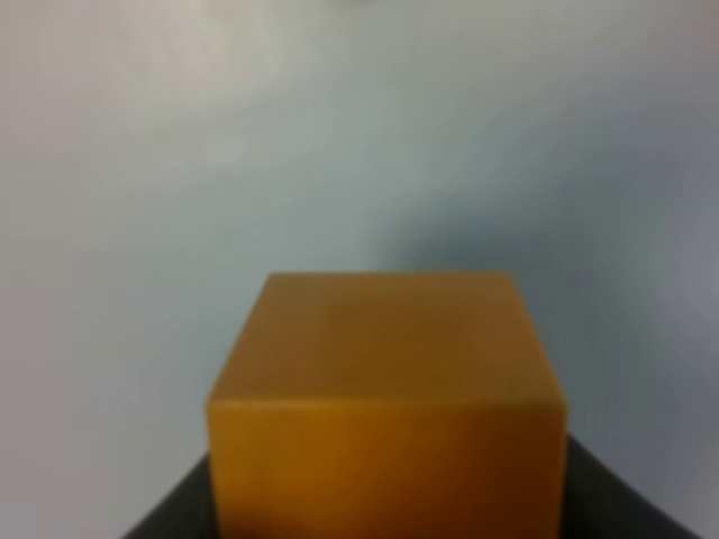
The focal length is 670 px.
**need distance the surface at (276, 61) to the surface at (303, 25)
(in millimeters) Answer in a sentence.**
That's roughly 12 mm.

**Depth to the surface at (276, 61), please. (in millimeters) Answer in a sentence.**
It's 183 mm away.

**Checking: how far is the surface at (303, 25) from my camera right now, in millimeters? Tell me briefly.**
Depth: 181 mm.

**how far the surface at (598, 220) from the surface at (245, 124)
(in millimeters) Tell me briefly.**
Just about 104 mm.

**How far is the surface at (598, 220) from where the picture was taken, in millimeters? Tell me briefly.**
Somewhere near 197 mm.

